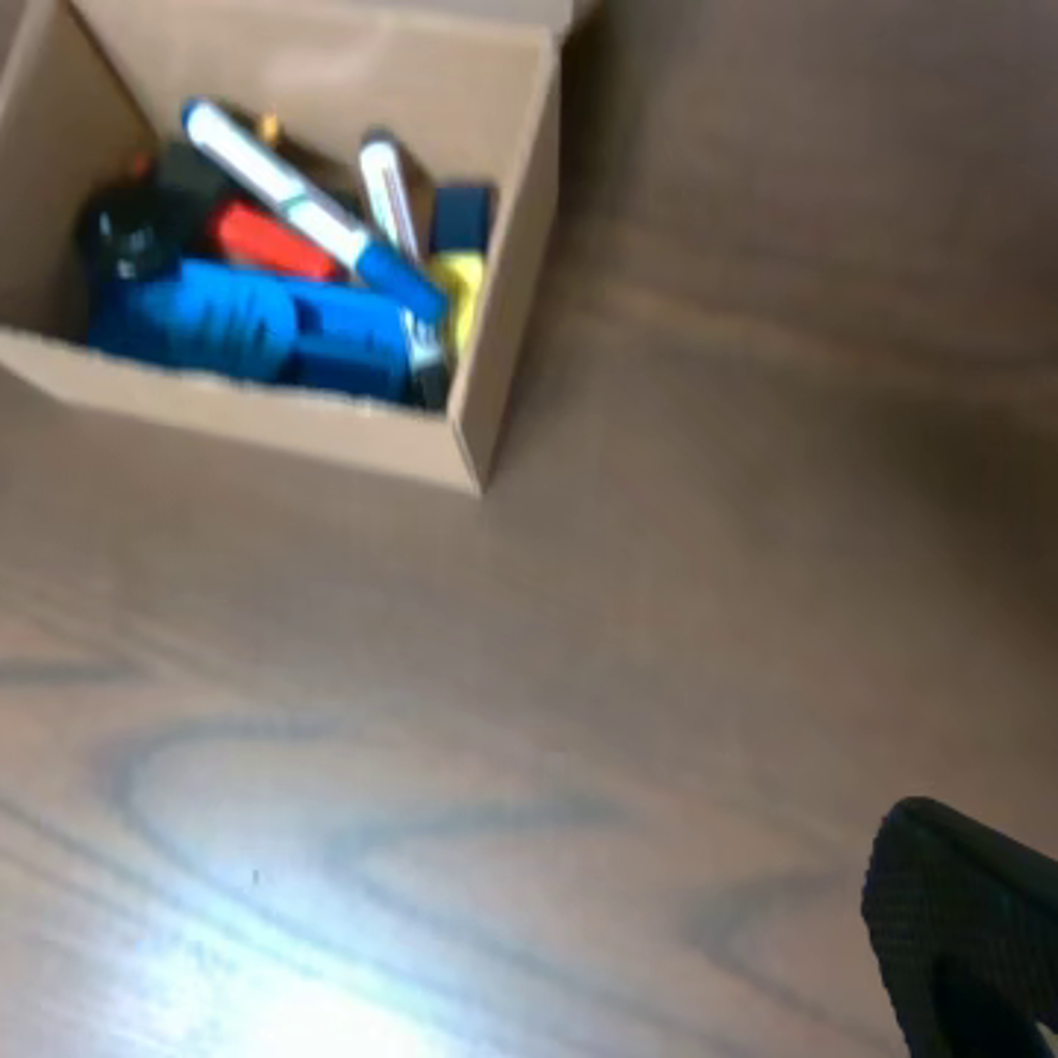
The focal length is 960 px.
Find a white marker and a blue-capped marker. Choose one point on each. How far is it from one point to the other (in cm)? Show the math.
White marker: at (380, 163), depth ≈ 37.9 cm
Blue-capped marker: at (271, 177), depth ≈ 37.5 cm
Offset in the image plane ≈ 4.3 cm
Depth offset = 37.9 - 37.5 = 0.4 cm
Straight-line distance = √(offset in the image plane² + depth offset²) = √(4.3² + 0.4²) = 4.3 cm
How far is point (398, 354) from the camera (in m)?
0.382
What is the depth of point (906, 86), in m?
0.393
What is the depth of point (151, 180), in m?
0.391
